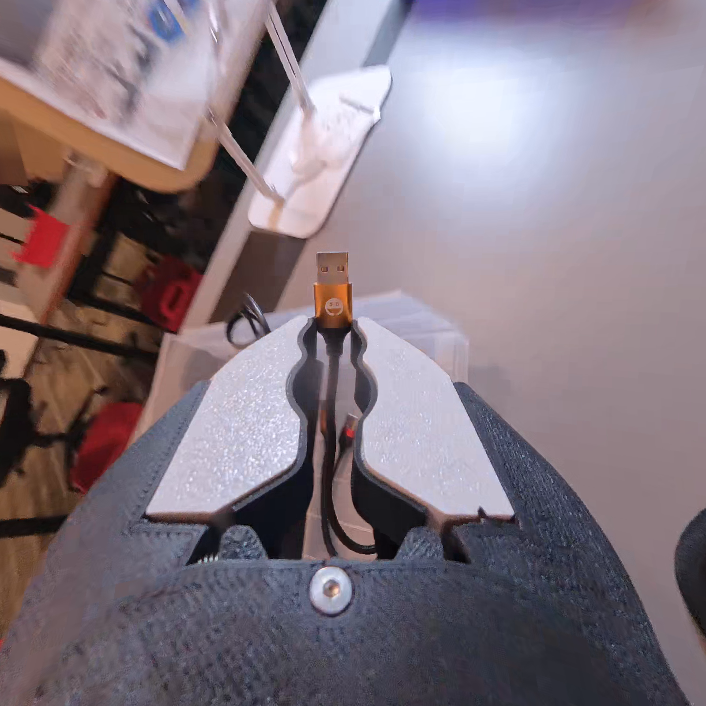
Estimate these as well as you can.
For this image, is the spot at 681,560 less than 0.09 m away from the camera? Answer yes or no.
no
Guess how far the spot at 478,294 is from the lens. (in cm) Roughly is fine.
30 cm or so.
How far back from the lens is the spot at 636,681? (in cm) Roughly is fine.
Somewhere near 5 cm.
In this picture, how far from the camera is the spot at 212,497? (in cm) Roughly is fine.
Depth: 6 cm.
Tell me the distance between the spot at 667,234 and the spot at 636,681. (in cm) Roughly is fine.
roughly 28 cm
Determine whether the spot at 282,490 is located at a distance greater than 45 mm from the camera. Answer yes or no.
yes
